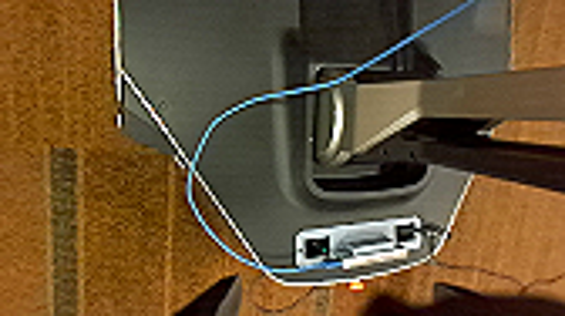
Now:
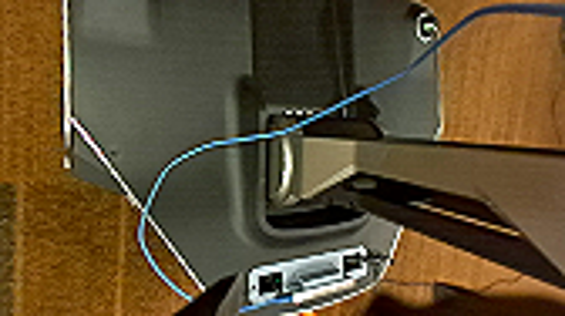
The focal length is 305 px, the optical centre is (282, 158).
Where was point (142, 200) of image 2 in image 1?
[189, 155]
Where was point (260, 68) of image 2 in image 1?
[308, 22]
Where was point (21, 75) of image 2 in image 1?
[78, 45]
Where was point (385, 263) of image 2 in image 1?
[442, 236]
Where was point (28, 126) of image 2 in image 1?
[86, 93]
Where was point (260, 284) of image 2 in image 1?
[307, 247]
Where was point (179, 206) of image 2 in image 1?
[226, 163]
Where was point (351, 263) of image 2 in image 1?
[405, 233]
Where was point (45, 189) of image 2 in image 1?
[101, 155]
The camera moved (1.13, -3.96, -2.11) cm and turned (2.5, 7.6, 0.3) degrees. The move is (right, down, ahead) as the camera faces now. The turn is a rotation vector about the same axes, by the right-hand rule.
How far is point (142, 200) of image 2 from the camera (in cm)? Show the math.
Match in image 1: (189, 155)
Lens distortion: small
Corrected for the turn = (189, 155) rotated by (-2.5, -7.6, -0.3) degrees = (143, 169)
Parallax in y = 169 - 200 = -31 px
Pixels from centre = 169 - 158 = 11 px
Depth = (focal length * move down - pixels from centre * move ahead) / parallax = (305 * (-3.96) - 11 * (-2.11)) / (-31) = (-1207.8 - (-23.21)) / (-31) = -1184.59 / (-31) = 38.2 cm
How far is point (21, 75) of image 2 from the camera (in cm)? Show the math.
Match in image 1: (78, 45)
Lens distortion: small
Corrected for the turn = (78, 45) rotated by (-2.5, -7.6, -0.3) degrees = (17, 50)
Parallax in y = 50 - 75 = -25 px
Pixels from centre = 50 - 158 = -108 px
Depth = (focal length * move down - pixels from centre * move ahead) / parallax = (305 * (-3.96) - (-108) * (-2.11)) / (-25) = (-1207.8 - 227.88) / (-25) = -1435.68 / (-25) = 57.4 cm
